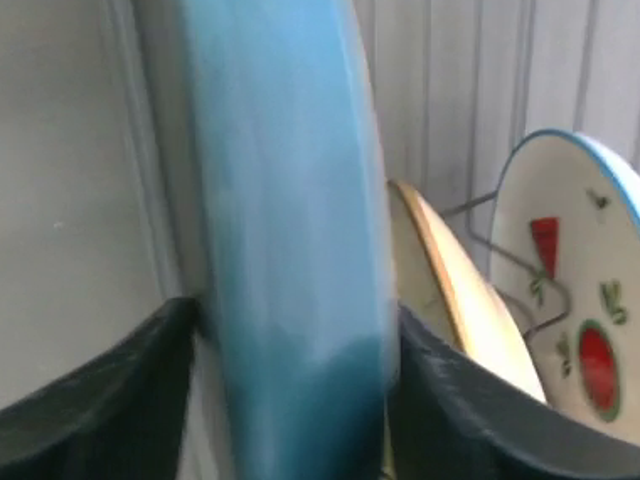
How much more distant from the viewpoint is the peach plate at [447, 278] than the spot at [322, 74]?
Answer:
5.2 cm.
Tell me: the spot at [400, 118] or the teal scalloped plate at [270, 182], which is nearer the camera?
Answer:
The teal scalloped plate at [270, 182].
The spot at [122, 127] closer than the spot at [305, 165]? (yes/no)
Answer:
No.
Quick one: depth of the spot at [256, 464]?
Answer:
11.3 cm.
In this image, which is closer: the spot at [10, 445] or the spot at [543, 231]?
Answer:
The spot at [10, 445].
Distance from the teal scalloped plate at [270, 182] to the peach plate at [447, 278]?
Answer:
7.6 cm.
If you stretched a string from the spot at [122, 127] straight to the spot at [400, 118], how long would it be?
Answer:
13.8 cm.
